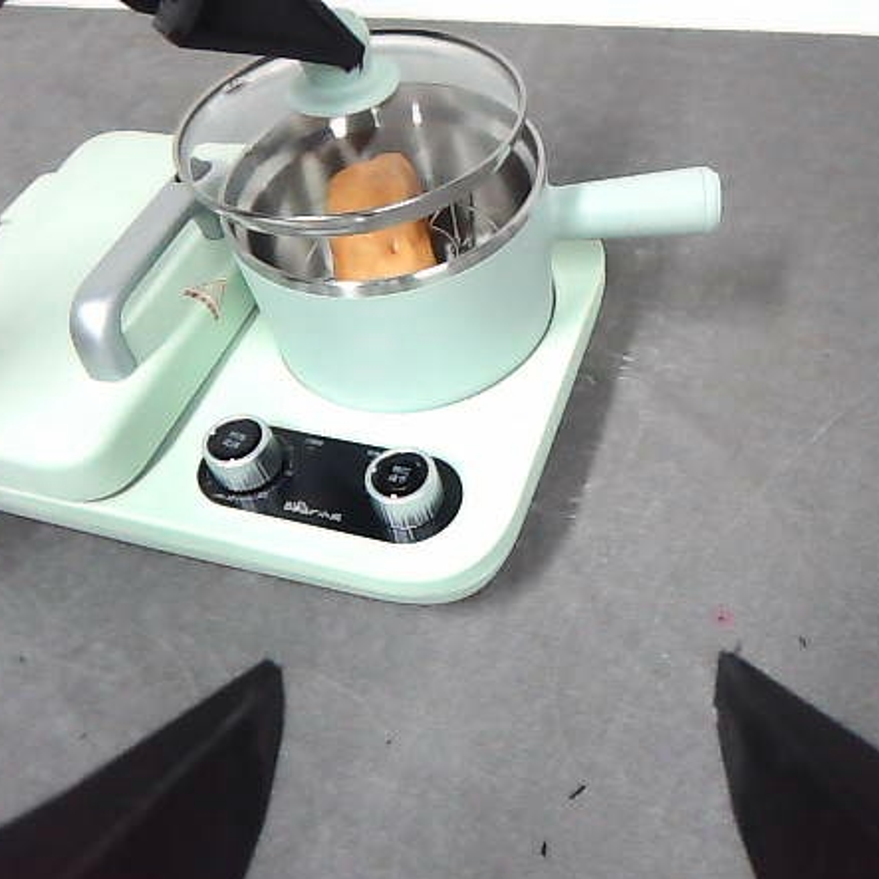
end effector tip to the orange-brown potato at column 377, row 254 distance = 0.320 metres
